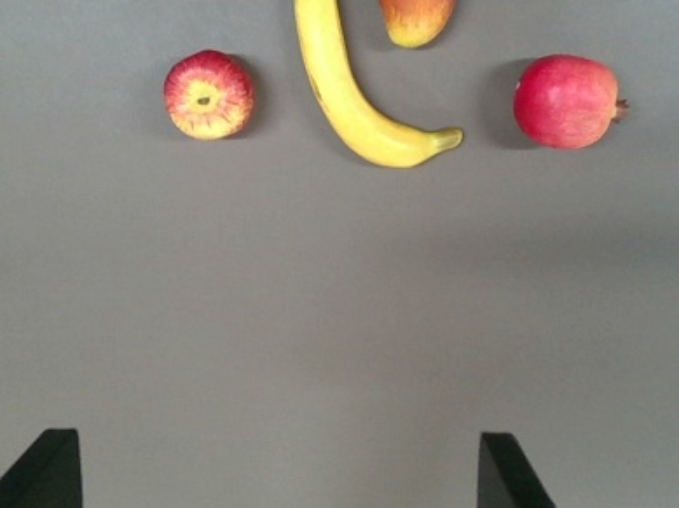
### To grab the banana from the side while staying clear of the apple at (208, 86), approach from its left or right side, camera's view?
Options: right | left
right

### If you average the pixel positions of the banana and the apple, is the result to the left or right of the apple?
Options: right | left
right

